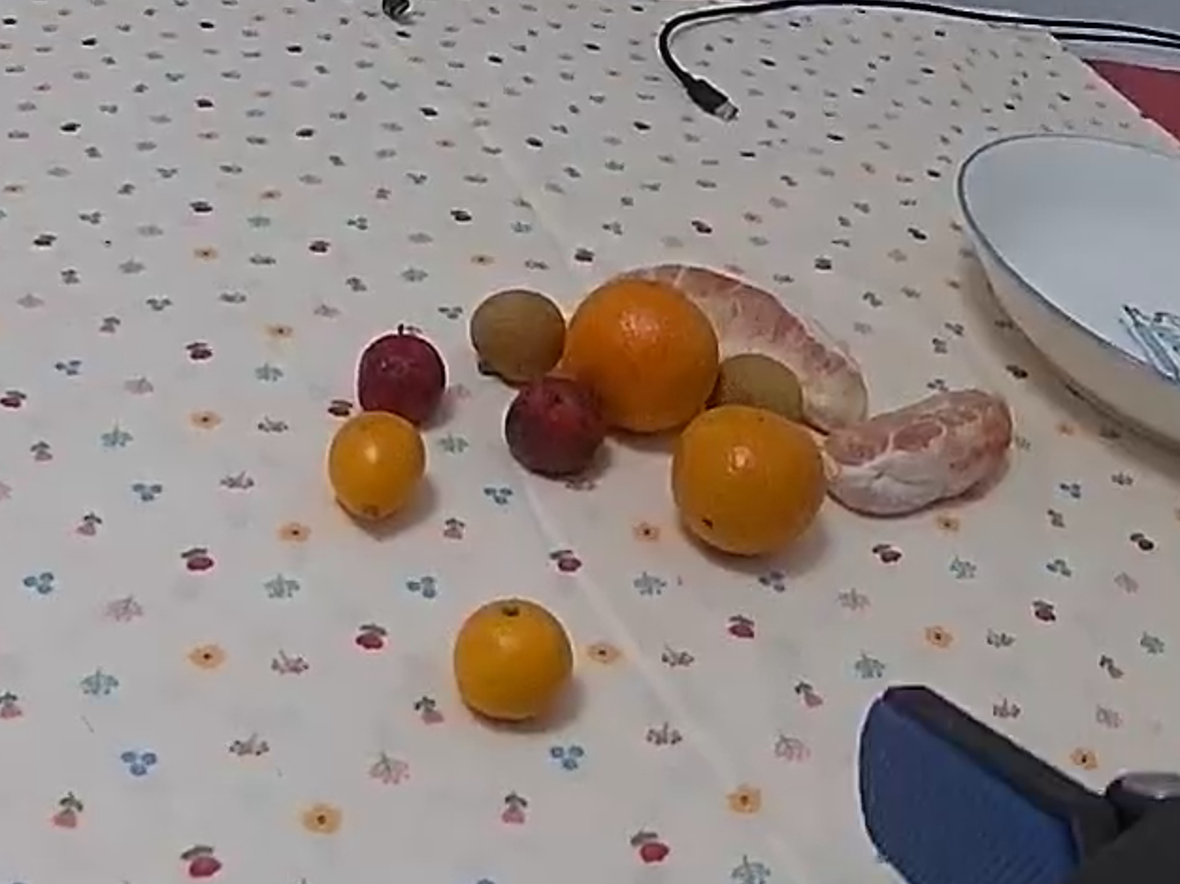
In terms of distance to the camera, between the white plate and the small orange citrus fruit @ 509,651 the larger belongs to the white plate.
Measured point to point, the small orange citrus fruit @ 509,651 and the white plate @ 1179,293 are thirty-six centimetres apart.
